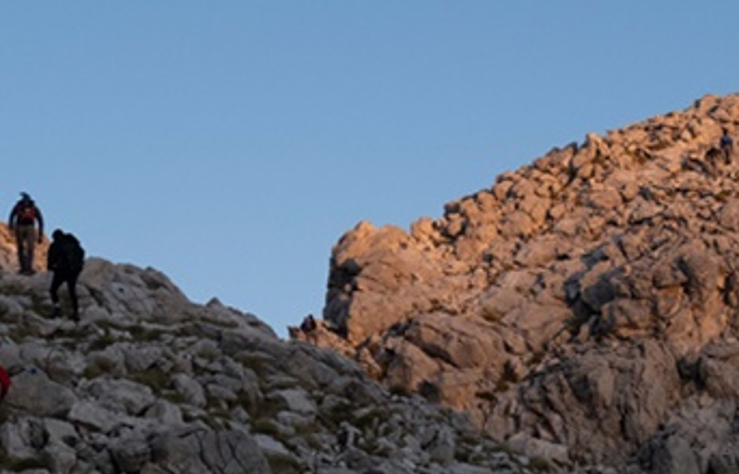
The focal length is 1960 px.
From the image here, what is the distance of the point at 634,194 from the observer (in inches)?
2383

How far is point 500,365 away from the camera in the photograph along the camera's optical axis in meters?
55.2

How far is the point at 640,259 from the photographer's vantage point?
183ft

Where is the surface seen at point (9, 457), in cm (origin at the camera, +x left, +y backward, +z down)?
(649, -3566, 397)

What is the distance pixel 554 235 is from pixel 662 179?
3.93 meters

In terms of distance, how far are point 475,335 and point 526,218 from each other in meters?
6.89

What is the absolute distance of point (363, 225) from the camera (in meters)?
61.3

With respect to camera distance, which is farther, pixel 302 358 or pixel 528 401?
pixel 528 401

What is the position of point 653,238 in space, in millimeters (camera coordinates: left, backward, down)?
(-8274, -56954, 31)

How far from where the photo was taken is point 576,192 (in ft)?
203

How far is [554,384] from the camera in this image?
53.5 m

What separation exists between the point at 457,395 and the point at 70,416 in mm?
18721

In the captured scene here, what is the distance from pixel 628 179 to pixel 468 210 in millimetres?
5204

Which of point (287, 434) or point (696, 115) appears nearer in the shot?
point (287, 434)

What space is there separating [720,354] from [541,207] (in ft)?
34.1

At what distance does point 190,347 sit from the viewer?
43.2m

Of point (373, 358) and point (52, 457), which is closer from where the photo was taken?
point (52, 457)

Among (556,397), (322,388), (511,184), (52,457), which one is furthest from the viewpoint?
(511,184)

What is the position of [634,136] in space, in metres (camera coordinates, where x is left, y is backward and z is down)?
(-8.70, -64.12, -3.29)

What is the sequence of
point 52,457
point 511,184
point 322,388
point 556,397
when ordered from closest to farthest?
point 52,457
point 322,388
point 556,397
point 511,184

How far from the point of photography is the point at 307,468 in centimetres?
3902

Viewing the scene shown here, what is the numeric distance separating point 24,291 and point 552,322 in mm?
17098

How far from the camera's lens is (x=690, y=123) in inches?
2502
